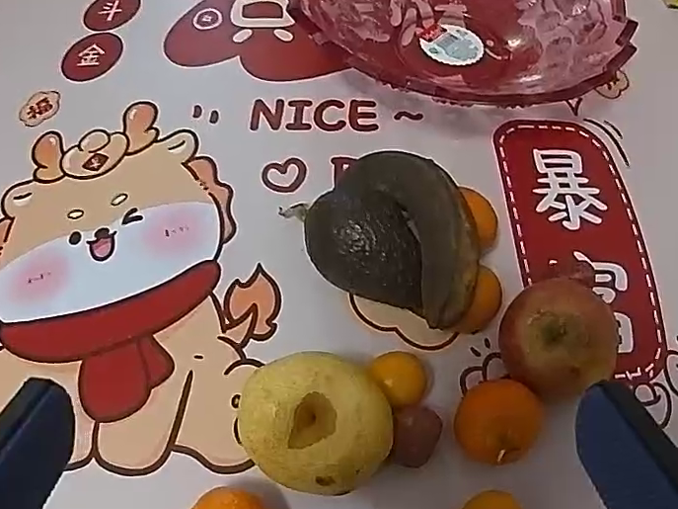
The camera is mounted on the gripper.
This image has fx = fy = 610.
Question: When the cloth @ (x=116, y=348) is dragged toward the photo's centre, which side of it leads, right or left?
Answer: Right

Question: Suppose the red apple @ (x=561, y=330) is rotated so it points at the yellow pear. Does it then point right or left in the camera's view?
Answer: Left

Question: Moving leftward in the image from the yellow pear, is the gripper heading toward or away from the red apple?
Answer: Away from

